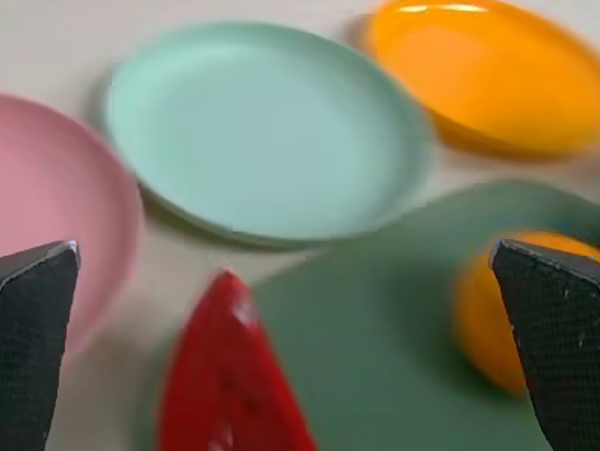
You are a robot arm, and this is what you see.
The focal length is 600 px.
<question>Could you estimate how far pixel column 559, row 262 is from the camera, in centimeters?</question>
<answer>Close to 8.9 cm.</answer>
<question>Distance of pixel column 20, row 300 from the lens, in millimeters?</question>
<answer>That's 74 mm.</answer>
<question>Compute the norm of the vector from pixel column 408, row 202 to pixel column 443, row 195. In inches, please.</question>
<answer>Straight line: 1.4 in.</answer>
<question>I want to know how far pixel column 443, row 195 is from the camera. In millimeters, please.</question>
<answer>About 351 mm from the camera.</answer>
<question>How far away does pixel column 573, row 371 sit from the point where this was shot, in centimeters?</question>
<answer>Somewhere near 8.4 cm.</answer>
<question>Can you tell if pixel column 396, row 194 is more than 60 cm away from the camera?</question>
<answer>No.</answer>
